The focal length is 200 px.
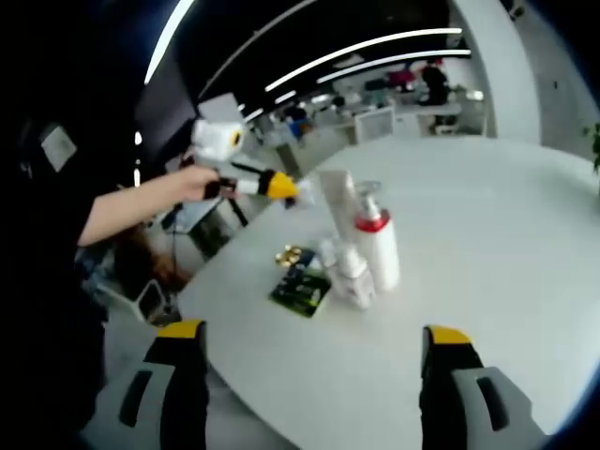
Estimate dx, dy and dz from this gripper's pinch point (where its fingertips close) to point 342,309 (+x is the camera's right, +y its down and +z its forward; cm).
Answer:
(3.6, 6.0, 16.0)

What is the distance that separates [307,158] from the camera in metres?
2.820

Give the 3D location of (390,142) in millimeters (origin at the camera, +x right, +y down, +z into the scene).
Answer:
(418, -489, 921)

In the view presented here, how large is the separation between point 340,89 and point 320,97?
565mm

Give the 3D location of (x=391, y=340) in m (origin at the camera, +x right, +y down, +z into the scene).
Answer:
(0.103, 0.137, 0.217)

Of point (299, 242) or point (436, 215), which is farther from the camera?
point (299, 242)

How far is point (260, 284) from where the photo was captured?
409 mm

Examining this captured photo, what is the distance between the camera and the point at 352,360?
21.5 centimetres

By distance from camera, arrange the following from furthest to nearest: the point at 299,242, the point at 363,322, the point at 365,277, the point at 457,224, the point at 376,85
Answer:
the point at 376,85 → the point at 299,242 → the point at 457,224 → the point at 363,322 → the point at 365,277

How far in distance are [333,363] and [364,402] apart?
2.81 inches

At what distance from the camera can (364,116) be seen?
1459 mm

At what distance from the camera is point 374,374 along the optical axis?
0.618 feet

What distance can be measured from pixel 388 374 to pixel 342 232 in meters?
0.203

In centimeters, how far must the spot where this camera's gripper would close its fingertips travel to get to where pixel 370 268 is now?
14.0

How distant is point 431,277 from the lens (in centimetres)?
26.4

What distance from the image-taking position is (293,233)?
52.9 centimetres

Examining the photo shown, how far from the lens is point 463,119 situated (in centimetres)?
134.1

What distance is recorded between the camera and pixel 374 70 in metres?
3.227

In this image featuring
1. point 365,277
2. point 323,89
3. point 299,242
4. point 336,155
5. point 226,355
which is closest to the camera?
point 365,277

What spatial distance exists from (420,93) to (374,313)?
4303 millimetres

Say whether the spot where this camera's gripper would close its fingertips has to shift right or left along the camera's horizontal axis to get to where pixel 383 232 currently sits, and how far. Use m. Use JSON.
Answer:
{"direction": "right", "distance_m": 0.072}

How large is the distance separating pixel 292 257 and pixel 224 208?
1.653m

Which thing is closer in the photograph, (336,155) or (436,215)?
(436,215)

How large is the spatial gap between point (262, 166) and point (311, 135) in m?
2.540

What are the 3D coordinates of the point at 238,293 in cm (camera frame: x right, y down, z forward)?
(-16.4, 13.2, 41.0)

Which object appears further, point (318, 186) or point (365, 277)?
point (318, 186)

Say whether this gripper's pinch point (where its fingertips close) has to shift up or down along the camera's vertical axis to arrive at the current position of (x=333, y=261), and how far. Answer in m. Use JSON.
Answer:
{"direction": "up", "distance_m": 0.022}
